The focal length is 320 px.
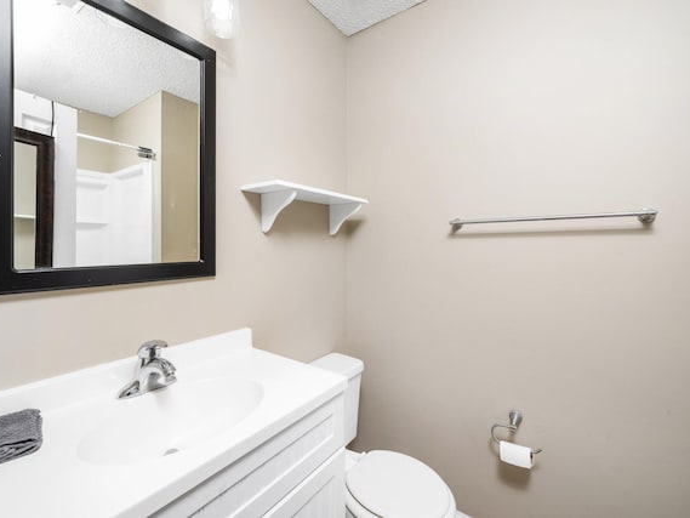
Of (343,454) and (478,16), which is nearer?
(343,454)

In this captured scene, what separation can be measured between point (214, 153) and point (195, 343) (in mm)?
647

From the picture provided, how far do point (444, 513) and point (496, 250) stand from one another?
99 cm

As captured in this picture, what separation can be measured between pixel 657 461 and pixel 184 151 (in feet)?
6.31

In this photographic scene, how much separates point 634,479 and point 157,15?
222 cm

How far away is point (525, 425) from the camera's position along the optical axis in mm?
1342

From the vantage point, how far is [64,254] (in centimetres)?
77

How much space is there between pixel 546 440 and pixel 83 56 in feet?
6.63

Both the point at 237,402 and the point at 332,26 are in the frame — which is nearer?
the point at 237,402

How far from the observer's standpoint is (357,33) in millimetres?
1737

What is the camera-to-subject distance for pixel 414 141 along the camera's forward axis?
158 cm

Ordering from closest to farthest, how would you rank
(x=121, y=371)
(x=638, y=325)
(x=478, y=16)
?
(x=121, y=371), (x=638, y=325), (x=478, y=16)

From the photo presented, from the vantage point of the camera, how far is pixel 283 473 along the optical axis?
0.75 meters

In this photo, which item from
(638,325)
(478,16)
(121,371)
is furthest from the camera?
(478,16)

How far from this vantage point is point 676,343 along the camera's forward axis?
1114mm

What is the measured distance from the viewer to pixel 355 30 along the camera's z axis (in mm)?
1720

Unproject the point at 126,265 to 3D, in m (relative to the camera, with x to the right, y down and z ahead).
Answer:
(-0.62, 0.02, 0.87)

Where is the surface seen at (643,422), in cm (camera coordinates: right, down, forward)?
(105, 58, 116)

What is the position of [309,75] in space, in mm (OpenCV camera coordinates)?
(-171, -869, 1500)

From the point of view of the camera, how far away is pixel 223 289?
1.13 m

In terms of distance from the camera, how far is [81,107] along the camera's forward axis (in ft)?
2.66

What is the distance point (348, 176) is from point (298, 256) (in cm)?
61

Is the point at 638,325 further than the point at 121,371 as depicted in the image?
Yes
